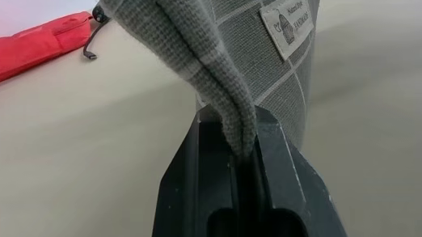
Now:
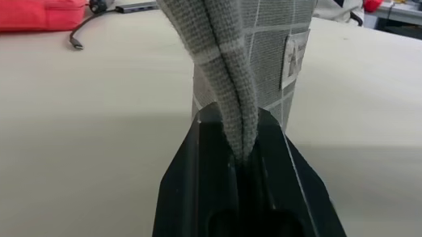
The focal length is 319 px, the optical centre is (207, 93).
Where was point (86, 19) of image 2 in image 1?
[95, 30]
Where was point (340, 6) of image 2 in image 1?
out of view
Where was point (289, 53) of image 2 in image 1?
moved
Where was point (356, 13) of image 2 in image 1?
out of view
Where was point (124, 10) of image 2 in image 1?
hidden
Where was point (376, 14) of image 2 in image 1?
out of view
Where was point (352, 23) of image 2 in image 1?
out of view
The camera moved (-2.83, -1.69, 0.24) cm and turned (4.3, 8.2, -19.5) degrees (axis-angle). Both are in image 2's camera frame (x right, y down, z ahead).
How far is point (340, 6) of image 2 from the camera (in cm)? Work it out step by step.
Match in image 1: out of view, so can't triangulate
Depth ≈ 98.3 cm
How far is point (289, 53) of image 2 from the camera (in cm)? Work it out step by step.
Match in image 1: it moved, so can't triangulate
Depth ≈ 14.8 cm
